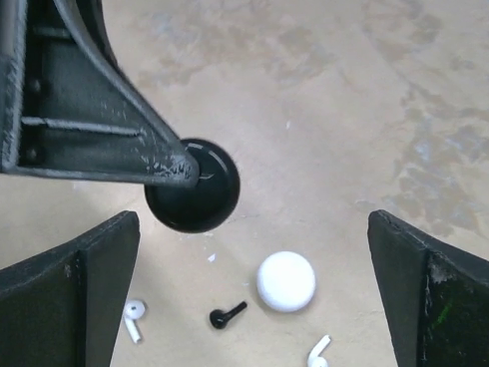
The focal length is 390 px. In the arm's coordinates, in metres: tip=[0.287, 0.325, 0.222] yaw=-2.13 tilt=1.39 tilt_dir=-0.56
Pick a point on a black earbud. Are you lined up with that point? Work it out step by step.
Black earbud: at (220, 318)
Where the gripper would land if lowered straight down: (255, 311)
Error right in the picture: about -0.029 m
Error up in the picture: about -0.007 m
Picture right, in the arm's axes = (cos(yaw), sin(yaw)) = (cos(-2.13), sin(-2.13)) = (-0.531, -0.848)
Picture up, in the arm's axes = (-sin(yaw), cos(yaw)) = (0.848, -0.531)
Move = error right * picture right + error up * picture up = -0.029 * (-0.531, -0.848) + (-0.007) * (0.848, -0.531) = (0.009, 0.028) m
Target = tip + move = (0.287, 0.325) + (0.009, 0.028) = (0.296, 0.353) m
Distance to move = sqrt(0.009^2 + 0.028^2) = 0.029 m
Lined up (within 0.02 m)? 0.029 >= 0.02, so no
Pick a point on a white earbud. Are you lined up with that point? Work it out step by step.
White earbud: at (316, 363)
Where the gripper would land if lowered straight down: (255, 311)
Error right in the picture: about 0.047 m
Error up in the picture: about -0.041 m
Picture right, in the arm's axes = (cos(yaw), sin(yaw)) = (cos(-2.13), sin(-2.13)) = (-0.531, -0.848)
Picture up, in the arm's axes = (-sin(yaw), cos(yaw)) = (0.848, -0.531)
Move = error right * picture right + error up * picture up = 0.047 * (-0.531, -0.848) + (-0.041) * (0.848, -0.531) = (-0.060, -0.018) m
Target = tip + move = (0.287, 0.325) + (-0.060, -0.018) = (0.227, 0.307) m
Distance to move = sqrt((-0.060)^2 + (-0.018)^2) = 0.063 m
Lined up (within 0.02 m)? 0.063 >= 0.02, so no
